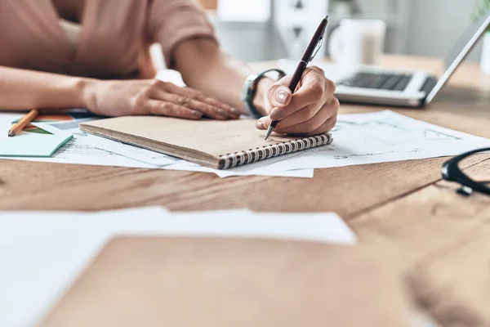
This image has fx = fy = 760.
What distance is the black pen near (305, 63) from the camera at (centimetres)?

about 73.8 centimetres

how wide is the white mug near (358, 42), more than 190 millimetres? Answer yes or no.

no

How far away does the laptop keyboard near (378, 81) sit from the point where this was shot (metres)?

about 1.055 metres

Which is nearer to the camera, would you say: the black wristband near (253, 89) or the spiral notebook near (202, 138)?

the spiral notebook

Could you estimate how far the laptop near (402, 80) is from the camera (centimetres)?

about 108.2 centimetres

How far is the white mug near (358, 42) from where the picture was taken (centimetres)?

about 129.4 centimetres

